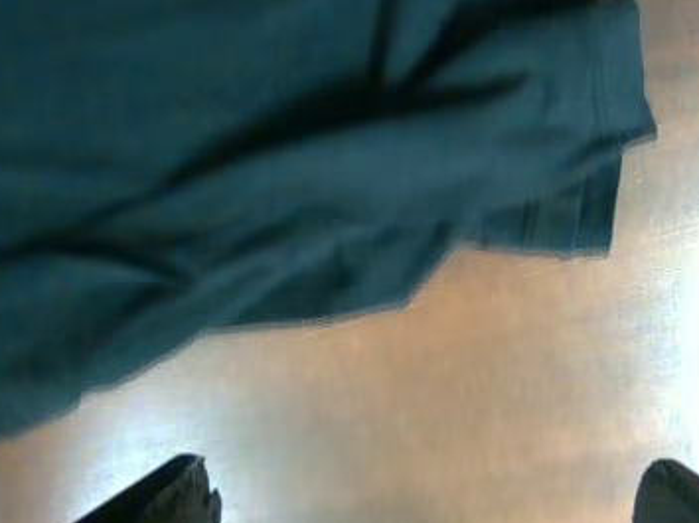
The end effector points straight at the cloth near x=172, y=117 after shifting 0.127m to the left and 0.001m up.
